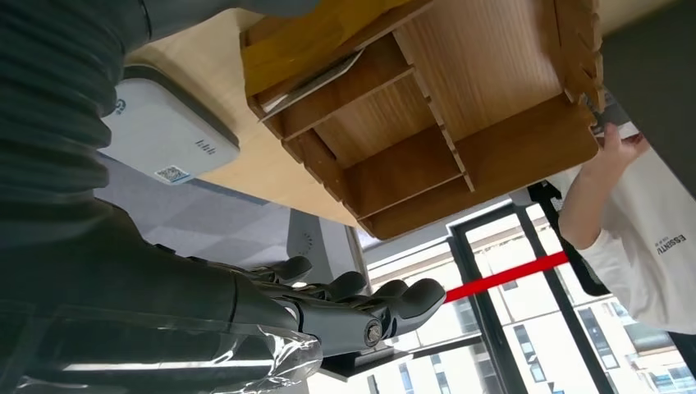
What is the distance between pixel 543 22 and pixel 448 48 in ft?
0.212

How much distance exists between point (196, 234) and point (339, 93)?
2.327 metres

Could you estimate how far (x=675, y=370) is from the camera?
268.9 centimetres

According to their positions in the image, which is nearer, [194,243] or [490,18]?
[490,18]

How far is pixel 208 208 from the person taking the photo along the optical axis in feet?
6.651

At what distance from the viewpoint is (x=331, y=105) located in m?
0.227

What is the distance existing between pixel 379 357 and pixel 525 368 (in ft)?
8.515

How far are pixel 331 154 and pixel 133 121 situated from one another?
155 millimetres

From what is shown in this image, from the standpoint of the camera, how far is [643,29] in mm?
318

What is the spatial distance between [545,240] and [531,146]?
130.52 inches

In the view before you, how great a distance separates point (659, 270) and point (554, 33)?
0.789m

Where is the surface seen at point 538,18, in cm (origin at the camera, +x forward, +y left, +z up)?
(23.5, -12.8, 12.3)

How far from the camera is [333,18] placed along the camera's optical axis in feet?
0.679

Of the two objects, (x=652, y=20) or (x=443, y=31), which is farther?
(x=652, y=20)

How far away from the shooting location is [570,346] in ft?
9.982

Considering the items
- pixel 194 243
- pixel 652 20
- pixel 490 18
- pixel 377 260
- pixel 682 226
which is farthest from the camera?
pixel 377 260

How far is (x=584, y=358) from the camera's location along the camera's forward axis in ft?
9.712

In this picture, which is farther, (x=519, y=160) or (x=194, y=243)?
(x=194, y=243)

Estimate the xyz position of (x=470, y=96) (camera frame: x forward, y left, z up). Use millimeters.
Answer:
(273, -96, 81)

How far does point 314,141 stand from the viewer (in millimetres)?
287

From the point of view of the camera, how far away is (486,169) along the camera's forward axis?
28.5 centimetres

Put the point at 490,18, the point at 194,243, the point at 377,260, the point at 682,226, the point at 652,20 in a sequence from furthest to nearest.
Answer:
the point at 377,260 → the point at 194,243 → the point at 682,226 → the point at 652,20 → the point at 490,18

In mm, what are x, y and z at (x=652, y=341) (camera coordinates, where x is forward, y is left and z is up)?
(2800, -2439, -1122)
